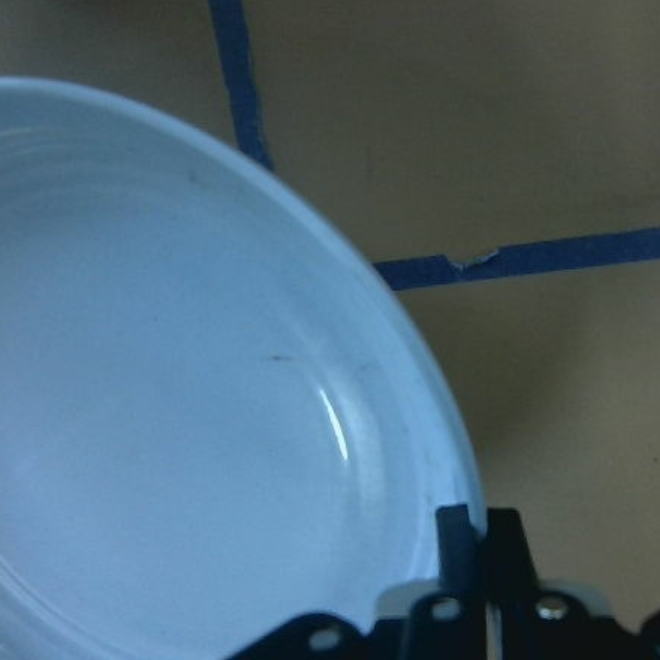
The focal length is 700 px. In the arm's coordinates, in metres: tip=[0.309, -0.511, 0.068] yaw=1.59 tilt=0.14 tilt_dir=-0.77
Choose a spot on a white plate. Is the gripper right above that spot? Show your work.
White plate: at (205, 439)
Going straight down, the gripper lands at: (486, 431)
Gap right in the image ≈ -0.070 m
Gap up in the image ≈ 0.021 m
Image right, in the arm's axes = (cos(yaw), sin(yaw)) = (cos(1.59), sin(1.59)) = (-0.019, 1.000)
Image up, in the arm's axes = (-sin(yaw), cos(yaw)) = (-1.000, -0.019)
Move = gap right × image right + gap up × image up = -0.070 × (-0.019, 1.000) + 0.021 × (-1.000, -0.019) = (-0.020, -0.070) m
New position = tip + move = (0.309, -0.511) + (-0.020, -0.070) = (0.289, -0.581) m
Length of the move = √((-0.020)² + (-0.070)²) = 0.073 m
Lined up (within 0.02 m)? 0.073 ≥ 0.02, so no
